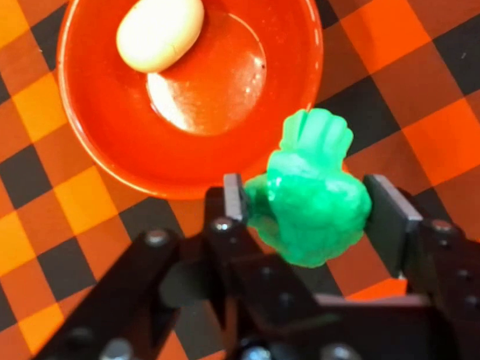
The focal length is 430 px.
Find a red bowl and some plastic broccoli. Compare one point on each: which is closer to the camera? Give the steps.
Red bowl: at (177, 127), depth ~ 30.3 cm
Plastic broccoli: at (309, 198), depth ~ 14.3 cm
Comparison: 14.3 < 30.3
Answer: plastic broccoli
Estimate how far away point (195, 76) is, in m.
0.299
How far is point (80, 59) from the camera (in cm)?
27.6
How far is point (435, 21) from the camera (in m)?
0.261
